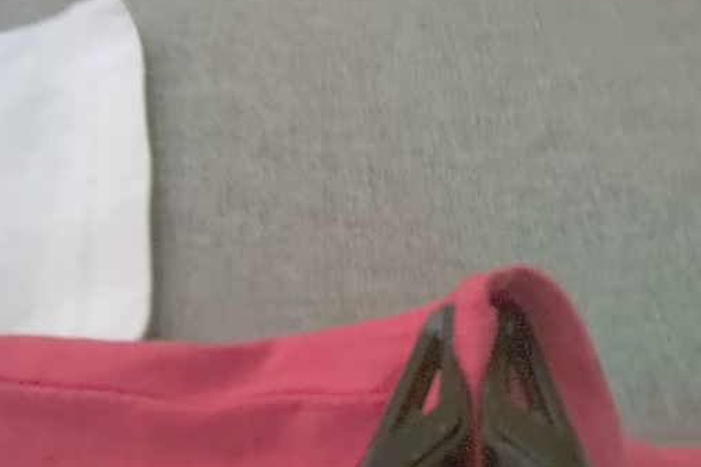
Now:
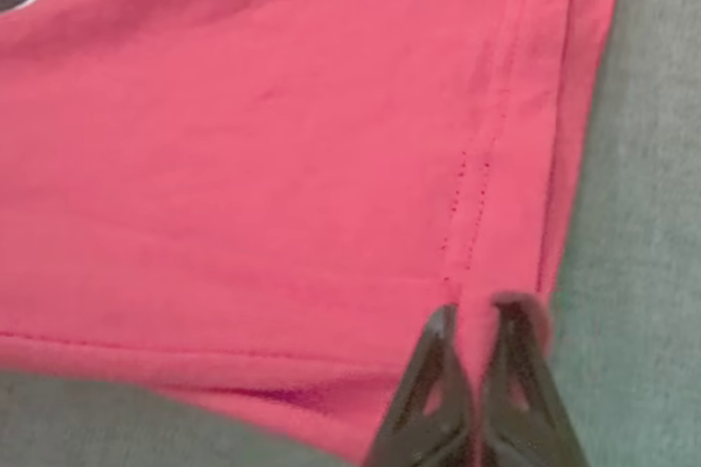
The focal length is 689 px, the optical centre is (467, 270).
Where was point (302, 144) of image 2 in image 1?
out of view
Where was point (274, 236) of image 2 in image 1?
out of view
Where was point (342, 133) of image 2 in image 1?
out of view
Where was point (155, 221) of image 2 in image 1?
out of view
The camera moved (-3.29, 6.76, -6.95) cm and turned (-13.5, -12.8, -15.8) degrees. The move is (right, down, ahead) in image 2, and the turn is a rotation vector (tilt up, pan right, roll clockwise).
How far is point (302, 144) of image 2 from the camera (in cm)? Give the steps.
Same point in image 1: out of view, so can't triangulate
Estimated depth ≈ 17.8 cm
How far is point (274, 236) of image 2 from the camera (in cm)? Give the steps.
Same point in image 1: out of view, so can't triangulate
Estimated depth ≈ 16.9 cm
